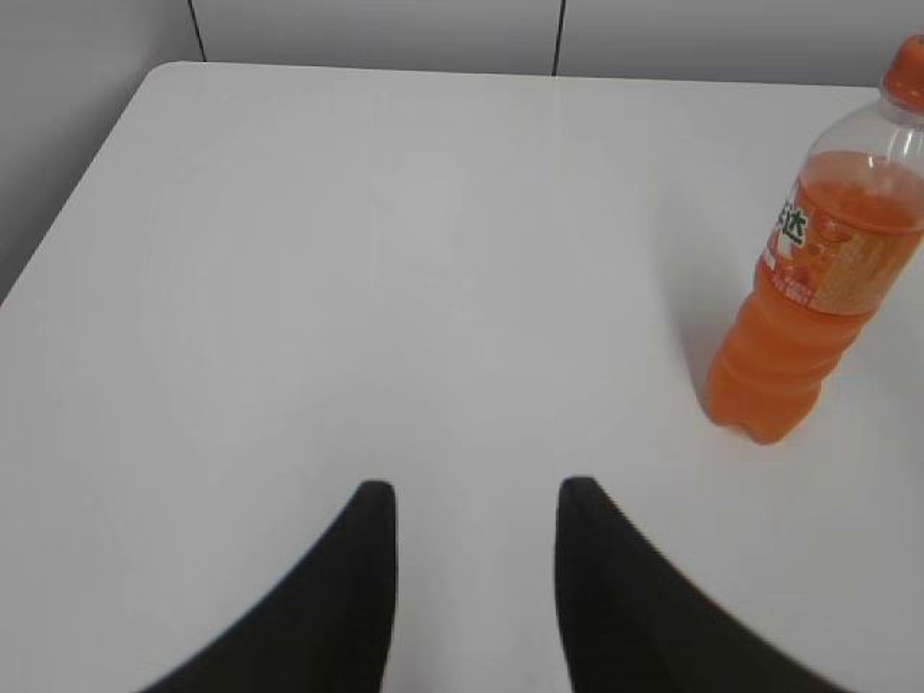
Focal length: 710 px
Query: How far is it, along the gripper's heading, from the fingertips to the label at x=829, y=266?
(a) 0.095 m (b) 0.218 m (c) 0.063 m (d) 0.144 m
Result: b
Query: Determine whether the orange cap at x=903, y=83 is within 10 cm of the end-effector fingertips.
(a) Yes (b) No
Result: b
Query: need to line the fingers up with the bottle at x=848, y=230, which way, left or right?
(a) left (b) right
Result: b
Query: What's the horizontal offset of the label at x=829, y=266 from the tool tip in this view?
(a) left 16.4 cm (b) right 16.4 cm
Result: b
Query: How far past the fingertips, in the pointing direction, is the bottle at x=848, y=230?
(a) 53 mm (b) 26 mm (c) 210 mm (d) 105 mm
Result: c
